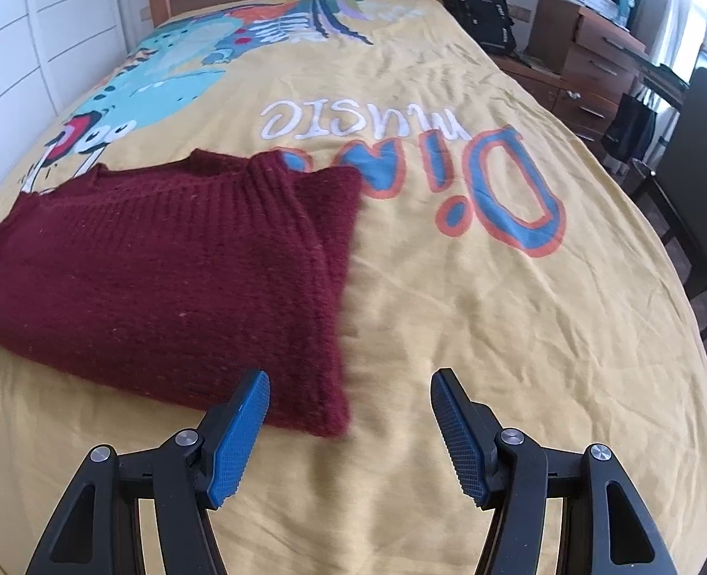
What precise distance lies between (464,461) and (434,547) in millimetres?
115

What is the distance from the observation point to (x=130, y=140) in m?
0.36

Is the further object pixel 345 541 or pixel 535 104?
pixel 535 104

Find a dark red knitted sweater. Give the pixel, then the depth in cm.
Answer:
[168, 288], 18.4 cm

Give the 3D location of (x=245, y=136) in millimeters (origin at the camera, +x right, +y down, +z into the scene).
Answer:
(-130, -182, 340)

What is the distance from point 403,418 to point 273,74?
0.59m

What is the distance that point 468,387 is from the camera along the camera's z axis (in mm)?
182

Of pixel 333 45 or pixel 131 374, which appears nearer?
pixel 131 374

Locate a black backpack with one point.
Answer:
[483, 14]

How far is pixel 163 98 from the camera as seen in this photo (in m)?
0.45

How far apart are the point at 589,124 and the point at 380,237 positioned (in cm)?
168.7

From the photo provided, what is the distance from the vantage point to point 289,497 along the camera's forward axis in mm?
146

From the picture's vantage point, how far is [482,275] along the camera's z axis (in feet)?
0.76

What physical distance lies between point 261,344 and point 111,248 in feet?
0.56

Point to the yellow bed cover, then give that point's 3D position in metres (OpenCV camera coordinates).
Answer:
[462,350], at (0.071, 0.040, 0.197)

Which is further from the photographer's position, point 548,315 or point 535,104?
point 535,104

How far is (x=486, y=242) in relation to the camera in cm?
25.0

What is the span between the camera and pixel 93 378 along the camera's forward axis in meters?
0.16

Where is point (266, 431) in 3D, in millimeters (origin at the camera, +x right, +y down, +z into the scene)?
(-50, 83, 167)

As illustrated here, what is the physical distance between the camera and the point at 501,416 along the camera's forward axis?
170 mm
